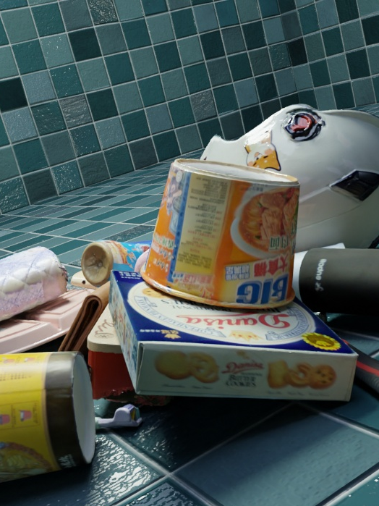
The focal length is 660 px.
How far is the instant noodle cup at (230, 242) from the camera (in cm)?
62.5
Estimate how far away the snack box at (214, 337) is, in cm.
58.8
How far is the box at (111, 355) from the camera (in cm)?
68.3
